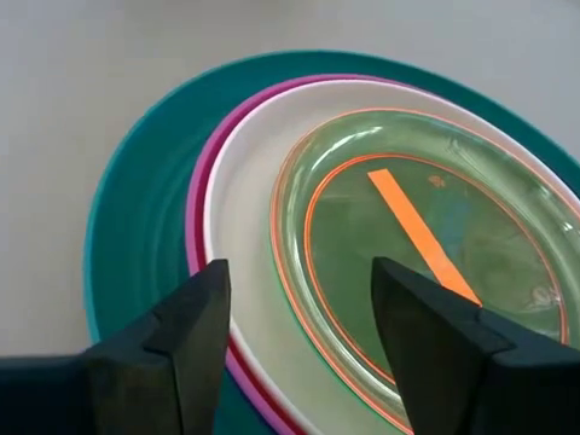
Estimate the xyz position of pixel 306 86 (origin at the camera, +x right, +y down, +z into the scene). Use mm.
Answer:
(7, -61, 184)

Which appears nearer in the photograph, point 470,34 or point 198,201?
point 198,201

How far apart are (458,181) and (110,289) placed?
16.8cm

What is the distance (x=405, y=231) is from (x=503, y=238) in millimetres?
50

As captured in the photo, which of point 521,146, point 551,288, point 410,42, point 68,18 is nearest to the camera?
point 551,288

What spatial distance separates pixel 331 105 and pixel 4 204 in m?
0.165

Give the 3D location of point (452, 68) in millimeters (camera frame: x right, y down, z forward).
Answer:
(133, -123, 332)

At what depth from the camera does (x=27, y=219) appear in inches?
6.96

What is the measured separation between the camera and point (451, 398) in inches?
2.78

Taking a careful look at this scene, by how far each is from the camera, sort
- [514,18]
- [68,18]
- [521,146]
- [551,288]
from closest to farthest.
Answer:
[551,288] < [521,146] < [68,18] < [514,18]

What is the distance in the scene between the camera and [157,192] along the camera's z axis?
0.535ft

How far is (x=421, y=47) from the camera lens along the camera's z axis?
34.1cm

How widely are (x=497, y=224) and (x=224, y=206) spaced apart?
133mm

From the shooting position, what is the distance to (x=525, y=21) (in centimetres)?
41.2

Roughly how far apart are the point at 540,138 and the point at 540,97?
0.131m

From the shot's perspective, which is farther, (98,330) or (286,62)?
(286,62)

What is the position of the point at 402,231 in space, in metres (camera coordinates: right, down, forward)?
(0.050, 0.006, 0.181)

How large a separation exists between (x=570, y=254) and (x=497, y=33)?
283mm

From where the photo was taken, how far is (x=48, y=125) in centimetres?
21.1

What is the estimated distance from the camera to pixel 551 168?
22.2cm

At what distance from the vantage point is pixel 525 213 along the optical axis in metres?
0.199

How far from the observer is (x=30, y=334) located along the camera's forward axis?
150mm

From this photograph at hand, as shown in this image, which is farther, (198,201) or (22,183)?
(22,183)
